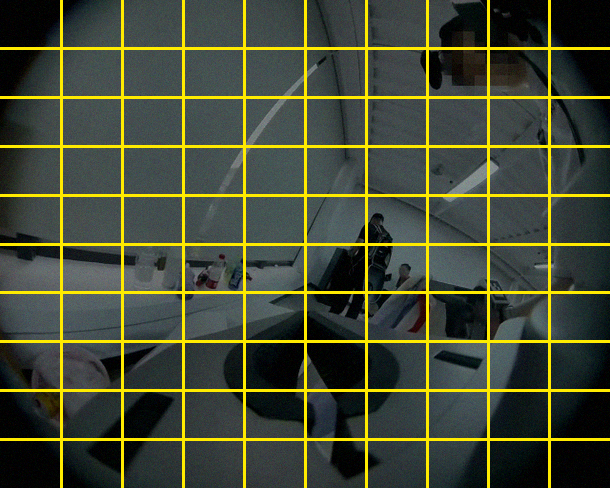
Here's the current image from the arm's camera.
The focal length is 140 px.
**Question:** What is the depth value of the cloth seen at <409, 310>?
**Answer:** 0.22 m

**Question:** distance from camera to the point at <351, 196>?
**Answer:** 3.51 m

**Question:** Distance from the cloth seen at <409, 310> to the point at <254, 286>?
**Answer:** 1.13 m

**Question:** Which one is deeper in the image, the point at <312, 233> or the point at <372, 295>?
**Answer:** The point at <312, 233>

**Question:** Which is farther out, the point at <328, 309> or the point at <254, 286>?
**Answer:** The point at <328, 309>

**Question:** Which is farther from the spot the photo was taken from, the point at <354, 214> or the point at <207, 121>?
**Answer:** The point at <354, 214>

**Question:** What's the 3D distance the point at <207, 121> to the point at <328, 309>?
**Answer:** 2.89 m

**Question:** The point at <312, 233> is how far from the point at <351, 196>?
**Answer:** 1.76 m

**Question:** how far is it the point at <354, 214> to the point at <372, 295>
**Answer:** 2.15 m

